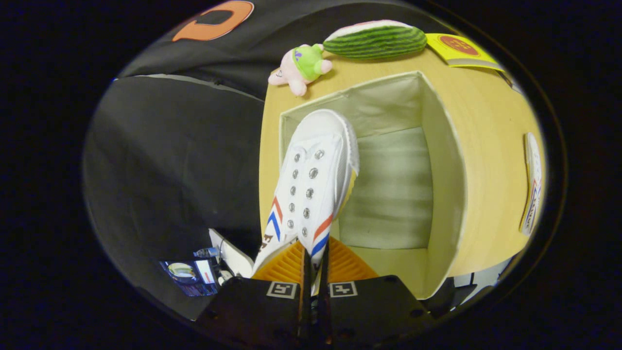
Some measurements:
Depth-wise, of the surface at (426, 147) and the surface at (441, 206), the nearer is the surface at (441, 206).
Depth-wise, of the white shoe near (311, 189) and the pink plush toy near (302, 68), the nearer is the white shoe.
Depth-wise, of the storage box near (440, 160) and the surface at (234, 240), the nearer is the storage box near (440, 160).
Depth-wise, of the surface at (349, 162) and the surface at (354, 94), the nearer is the surface at (349, 162).
